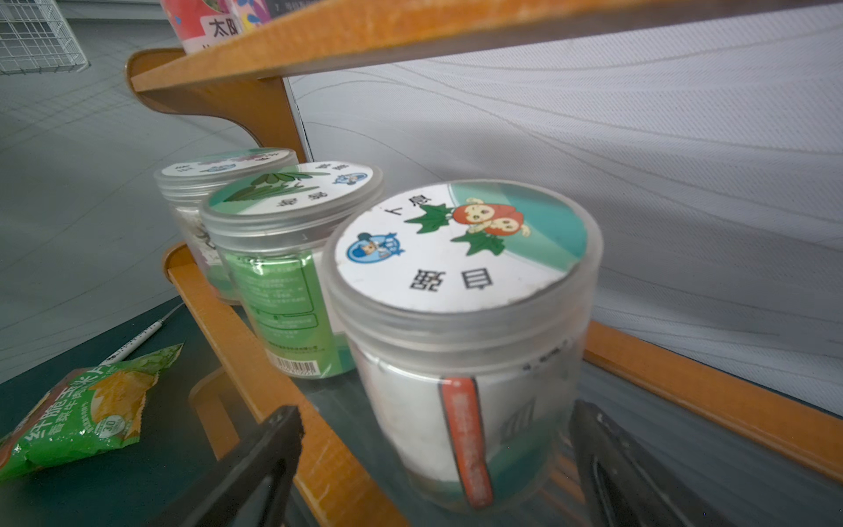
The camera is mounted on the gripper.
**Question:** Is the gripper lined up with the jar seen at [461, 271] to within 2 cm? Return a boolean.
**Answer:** False

